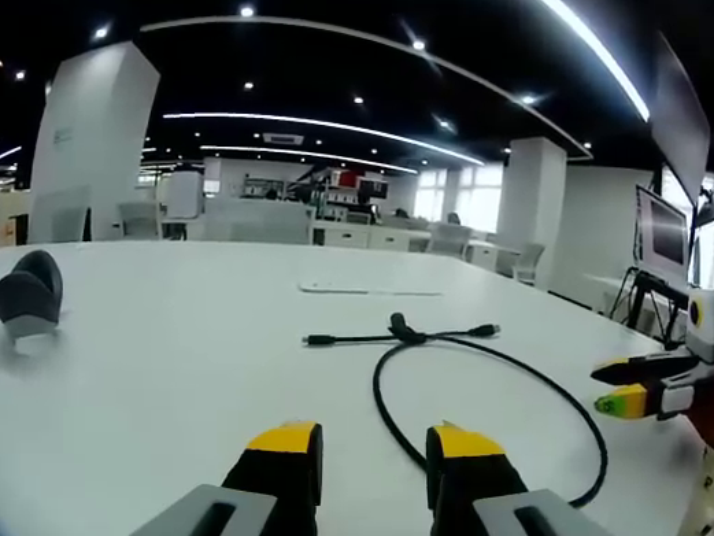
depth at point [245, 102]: 4.07 m
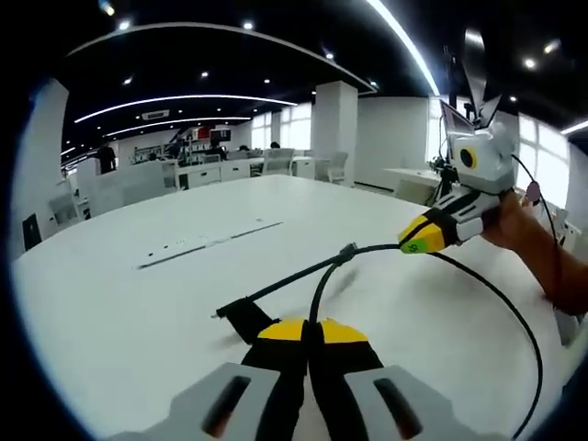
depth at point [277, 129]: 5.79 m
